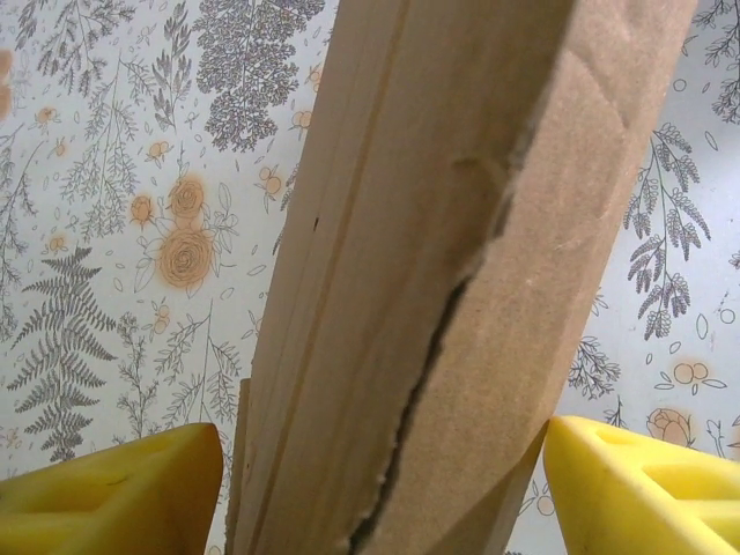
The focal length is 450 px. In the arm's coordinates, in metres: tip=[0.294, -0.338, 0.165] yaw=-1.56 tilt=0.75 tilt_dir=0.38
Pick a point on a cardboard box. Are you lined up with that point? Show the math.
Cardboard box: pixel (420, 335)
Where the gripper would land if it went straight down: (382, 443)
Gap right in the image ~ 0.016 m
Gap up in the image ~ 0.019 m
Image right, in the arm's axes = (cos(yaw), sin(yaw)) = (cos(-1.56), sin(-1.56)) = (0.011, -1.000)
Image up, in the arm's axes = (-sin(yaw), cos(yaw)) = (1.000, 0.011)
Move = gap right * image right + gap up * image up = 0.016 * (0.011, -1.000) + 0.019 * (1.000, 0.011) = (0.019, -0.016) m
New position = tip + move = (0.294, -0.338) + (0.019, -0.016) = (0.313, -0.354) m
Length of the move = sqrt(0.019**2 + (-0.016)**2) = 0.025 m
Lined up (within 0.02 m)? 0.025 >= 0.02, so no
